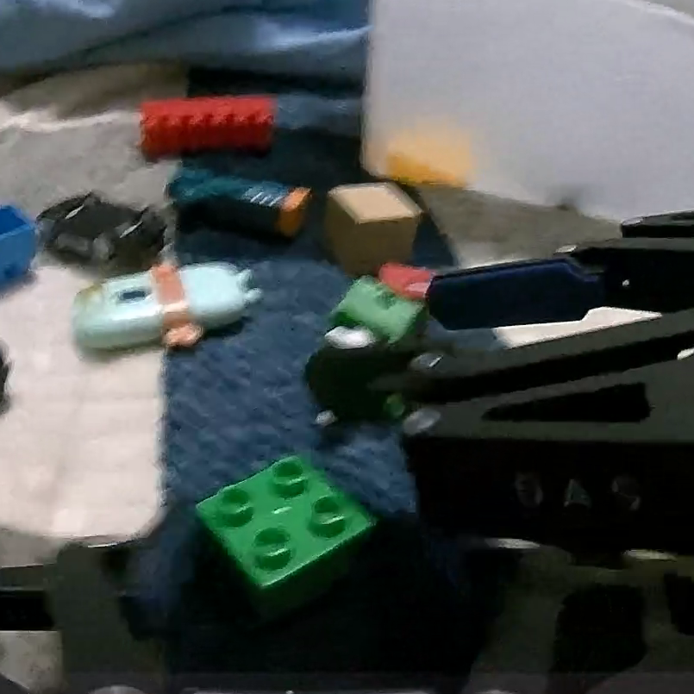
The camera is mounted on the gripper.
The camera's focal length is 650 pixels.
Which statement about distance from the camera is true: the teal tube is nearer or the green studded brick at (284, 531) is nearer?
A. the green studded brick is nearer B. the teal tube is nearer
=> A. the green studded brick is nearer
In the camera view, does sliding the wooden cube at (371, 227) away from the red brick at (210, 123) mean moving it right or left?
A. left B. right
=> B. right
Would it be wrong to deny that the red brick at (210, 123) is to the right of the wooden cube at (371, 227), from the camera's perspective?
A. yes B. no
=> B. no
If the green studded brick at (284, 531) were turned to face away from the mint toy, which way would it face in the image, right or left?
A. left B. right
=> B. right
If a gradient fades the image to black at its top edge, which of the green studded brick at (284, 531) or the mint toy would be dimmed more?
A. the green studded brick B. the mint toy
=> B. the mint toy
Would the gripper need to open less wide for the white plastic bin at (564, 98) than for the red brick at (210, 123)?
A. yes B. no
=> B. no
